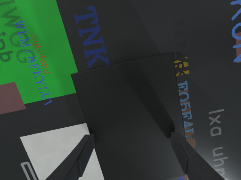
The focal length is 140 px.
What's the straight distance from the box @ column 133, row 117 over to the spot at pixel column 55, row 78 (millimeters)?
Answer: Roughly 111 millimeters
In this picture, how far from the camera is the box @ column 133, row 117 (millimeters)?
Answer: Roughly 134 millimeters
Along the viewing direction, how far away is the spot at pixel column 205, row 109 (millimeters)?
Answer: Roughly 177 millimeters
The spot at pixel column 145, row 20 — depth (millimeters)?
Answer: Roughly 159 millimeters
